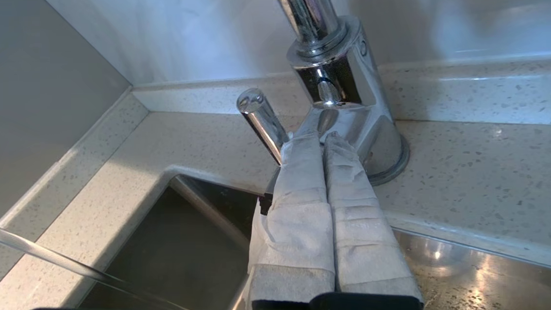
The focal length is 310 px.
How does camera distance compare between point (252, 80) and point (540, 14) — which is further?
point (252, 80)

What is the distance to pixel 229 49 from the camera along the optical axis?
1.055ft

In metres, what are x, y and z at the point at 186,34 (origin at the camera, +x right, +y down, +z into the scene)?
(-0.094, -0.127, 0.338)

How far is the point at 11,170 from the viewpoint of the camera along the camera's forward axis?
0.425 m

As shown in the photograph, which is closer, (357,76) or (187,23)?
(357,76)

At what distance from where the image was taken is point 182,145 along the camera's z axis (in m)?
0.410

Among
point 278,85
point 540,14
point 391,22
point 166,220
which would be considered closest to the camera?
point 540,14

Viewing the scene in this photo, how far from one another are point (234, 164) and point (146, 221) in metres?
0.139

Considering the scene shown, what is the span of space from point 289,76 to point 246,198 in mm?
133

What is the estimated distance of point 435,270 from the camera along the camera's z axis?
9.85 inches

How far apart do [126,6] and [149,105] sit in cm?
18.9

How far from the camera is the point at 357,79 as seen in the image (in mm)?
181

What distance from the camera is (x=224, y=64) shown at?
1.134 feet

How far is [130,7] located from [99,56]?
0.177 meters

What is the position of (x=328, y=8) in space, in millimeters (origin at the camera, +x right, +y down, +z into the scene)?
(28, -77, 164)

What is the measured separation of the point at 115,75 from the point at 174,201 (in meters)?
0.243

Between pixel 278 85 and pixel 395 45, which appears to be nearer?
pixel 395 45

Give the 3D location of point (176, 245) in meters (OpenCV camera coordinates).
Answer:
(-0.129, 0.119, 0.413)

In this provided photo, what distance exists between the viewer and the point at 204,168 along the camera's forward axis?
358 millimetres

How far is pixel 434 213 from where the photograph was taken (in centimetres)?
20.6

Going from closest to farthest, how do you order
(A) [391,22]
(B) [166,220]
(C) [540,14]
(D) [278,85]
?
(C) [540,14] < (A) [391,22] < (D) [278,85] < (B) [166,220]

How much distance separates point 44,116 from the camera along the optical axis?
1.462 ft

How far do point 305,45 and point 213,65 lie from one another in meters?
0.203
